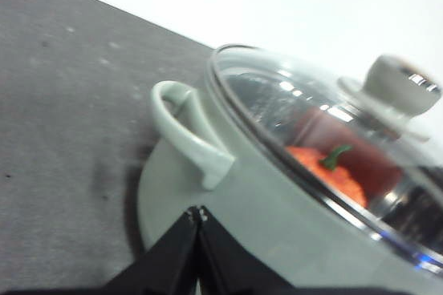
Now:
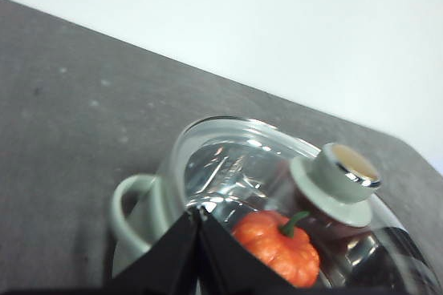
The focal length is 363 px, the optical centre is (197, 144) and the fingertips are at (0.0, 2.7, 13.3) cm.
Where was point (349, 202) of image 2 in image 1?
[409, 113]
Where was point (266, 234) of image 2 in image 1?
[307, 164]
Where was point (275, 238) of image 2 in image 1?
[317, 169]
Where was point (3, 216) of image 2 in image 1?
[13, 148]
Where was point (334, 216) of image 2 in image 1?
[393, 128]
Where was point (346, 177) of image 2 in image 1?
[410, 80]
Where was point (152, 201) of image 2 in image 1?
[193, 112]
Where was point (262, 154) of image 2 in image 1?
[291, 99]
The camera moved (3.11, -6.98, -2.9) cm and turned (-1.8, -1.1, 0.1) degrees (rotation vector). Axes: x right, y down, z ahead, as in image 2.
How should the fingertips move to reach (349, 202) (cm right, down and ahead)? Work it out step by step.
Match in image 1: (409, 113)
Lens distortion: small
Without the rotation = (409, 113) rotated by (1.8, 1.1, -0.1) degrees = (419, 101)
Parallax in y = 101 - 202 = -101 px
Pixels from centre = 101 - 144 = -43 px
Depth = (focal length × move down - pixels from centre × move ahead) / parallax = (363 × (-6.98) - (-43) × (-2.9)) / (-101) = (-2533.74 - 124.7) / (-101) = -2658.44 / (-101) = 26.3 cm
Right of the camera = (x - centre x) × depth / focal length = (349 - 197) × 26.3 / 363 = 11.0 cm
Down from the camera = (y - centre y) × depth / focal length = (202 - 144) × 26.3 / 363 = 4.2 cm
From the fingertips = (right, down, depth) - fingertips = (11.0, 4.2, 26.3) - (0.0, 2.7, 13.3) = (11.0, 1.5, 13.0) cm
Would the fingertips close on that exact spot? no
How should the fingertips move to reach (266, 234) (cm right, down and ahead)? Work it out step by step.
Match in image 1: (307, 164)
Lens distortion: small
Without the rotation = (307, 164) rotated by (1.8, 1.1, -0.1) degrees = (315, 152)
Parallax in y = 152 - 234 = -82 px
Pixels from centre = 152 - 144 = 8 px
Depth = (focal length × move down - pixels from centre × move ahead) / parallax = (363 × (-6.98) - 8 × (-2.9)) / (-82) = (-2533.74 - (-23.2)) / (-82) = -2510.54 / (-82) = 30.6 cm
Right of the camera = (x - centre x) × depth / focal length = (266 - 197) × 30.6 / 363 = 5.8 cm
Down from the camera = (y - centre y) × depth / focal length = (234 - 144) × 30.6 / 363 = 7.6 cm
From the fingertips = (right, down, depth) - fingertips = (5.8, 7.6, 30.6) - (0.0, 2.7, 13.3) = (5.8, 4.9, 17.3) cm
Would the fingertips close on that exact spot? no
